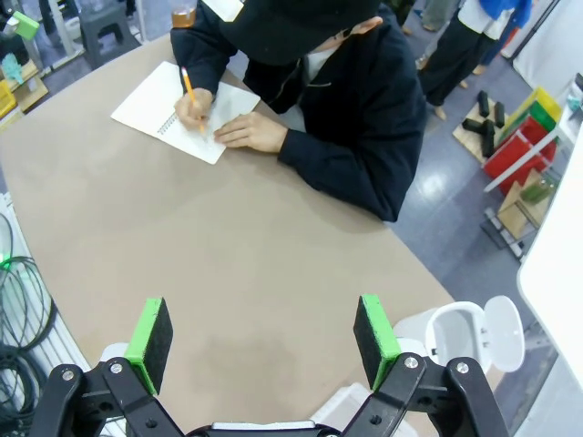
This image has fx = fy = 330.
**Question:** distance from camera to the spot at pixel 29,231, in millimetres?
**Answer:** 516 millimetres.

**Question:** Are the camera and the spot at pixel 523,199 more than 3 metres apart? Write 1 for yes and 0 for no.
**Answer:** 0

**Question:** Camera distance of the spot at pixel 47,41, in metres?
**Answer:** 1.841 metres.

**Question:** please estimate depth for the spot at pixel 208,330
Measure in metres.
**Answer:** 0.517 metres.

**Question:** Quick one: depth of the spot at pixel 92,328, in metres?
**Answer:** 0.480 metres.

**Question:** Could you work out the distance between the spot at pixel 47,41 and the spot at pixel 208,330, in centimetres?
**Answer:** 281.7 centimetres.

